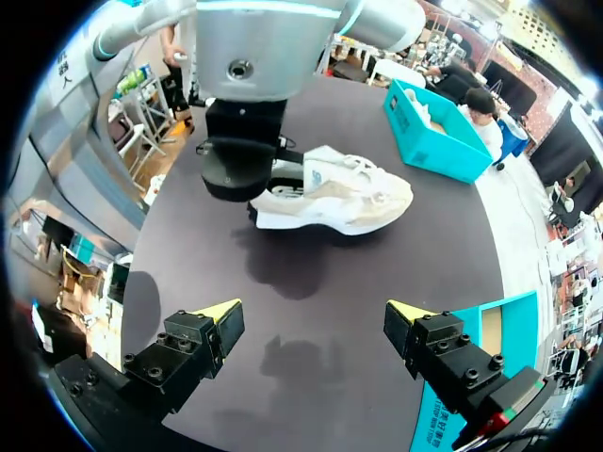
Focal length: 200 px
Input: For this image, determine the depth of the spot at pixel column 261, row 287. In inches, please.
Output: 13 in
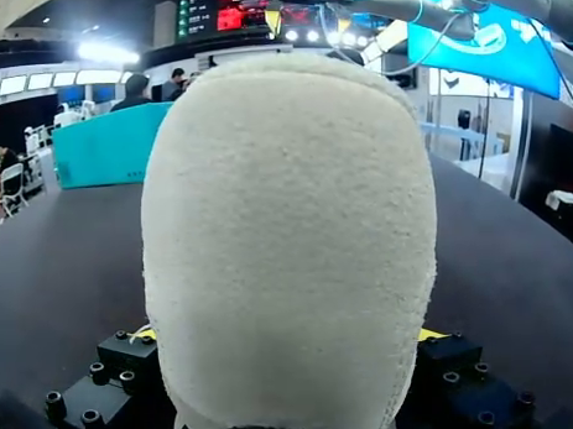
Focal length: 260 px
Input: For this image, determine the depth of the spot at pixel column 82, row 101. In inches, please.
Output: 157 in
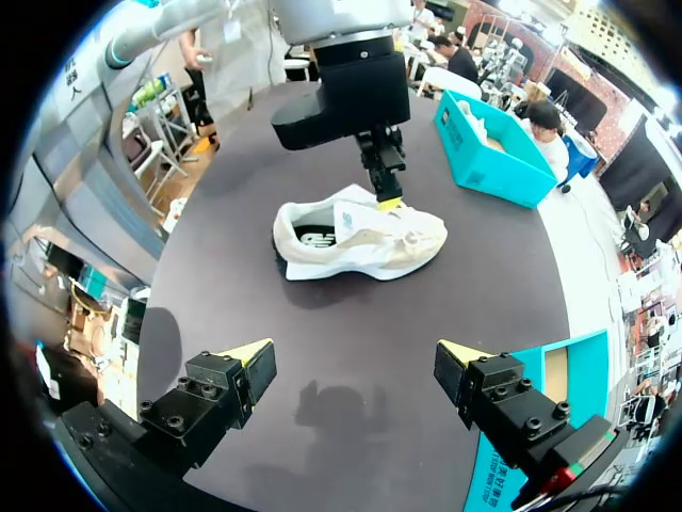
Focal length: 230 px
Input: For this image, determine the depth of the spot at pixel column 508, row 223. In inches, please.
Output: 19 in
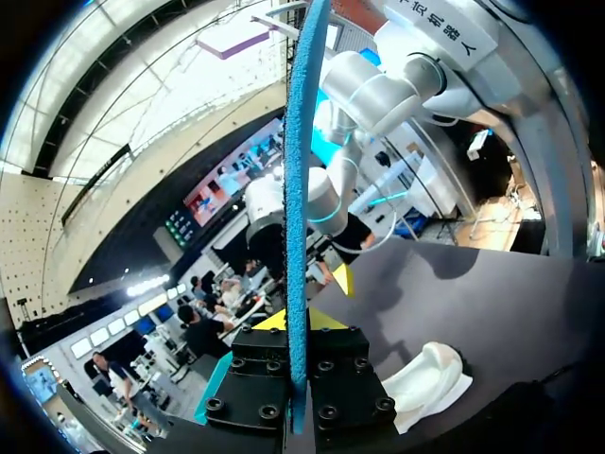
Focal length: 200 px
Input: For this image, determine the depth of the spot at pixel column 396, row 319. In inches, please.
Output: 18 in
